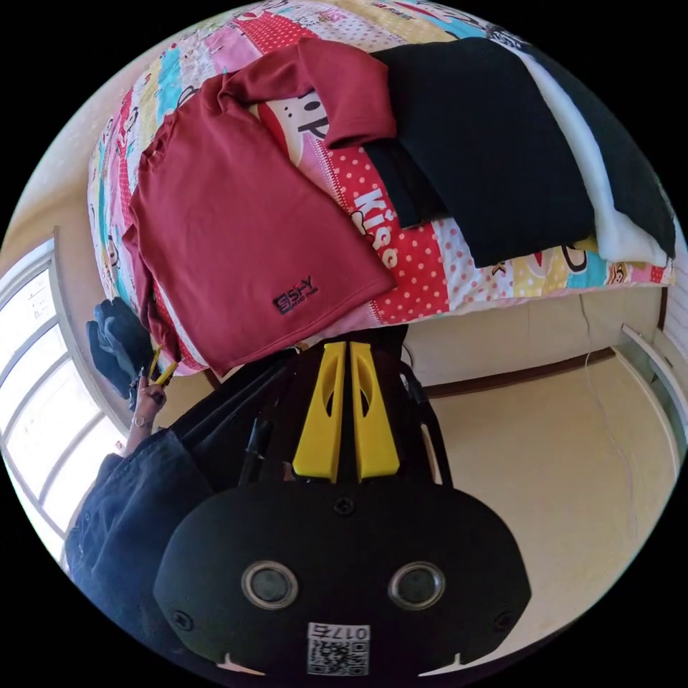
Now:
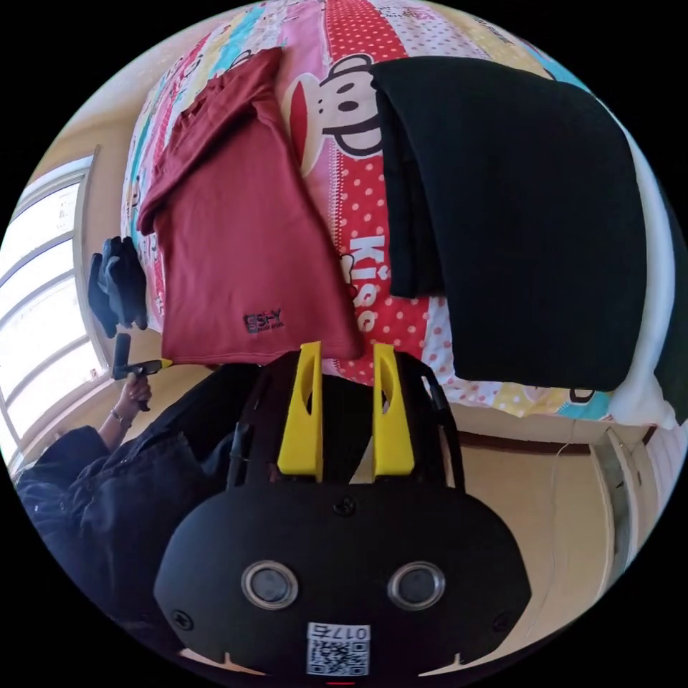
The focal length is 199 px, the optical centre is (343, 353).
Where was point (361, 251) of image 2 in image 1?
[366, 205]
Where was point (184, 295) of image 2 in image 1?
[199, 316]
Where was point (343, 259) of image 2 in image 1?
[353, 217]
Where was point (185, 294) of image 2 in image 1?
[200, 314]
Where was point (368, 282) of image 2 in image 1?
[380, 226]
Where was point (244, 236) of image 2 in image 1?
[254, 231]
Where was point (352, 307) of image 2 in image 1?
[374, 251]
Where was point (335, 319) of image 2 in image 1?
[364, 263]
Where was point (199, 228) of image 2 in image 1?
[201, 245]
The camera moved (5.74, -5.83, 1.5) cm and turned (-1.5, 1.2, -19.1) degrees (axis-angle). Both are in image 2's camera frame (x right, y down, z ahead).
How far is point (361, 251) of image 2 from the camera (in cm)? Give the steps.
Same point in image 1: (366, 205)
Lens distortion: too large to triangulate
Depth by eye ≈ 16.4 cm
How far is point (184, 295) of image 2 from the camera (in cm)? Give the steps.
Same point in image 1: (199, 316)
Lens distortion: too large to triangulate
Depth by eye ≈ 29.9 cm
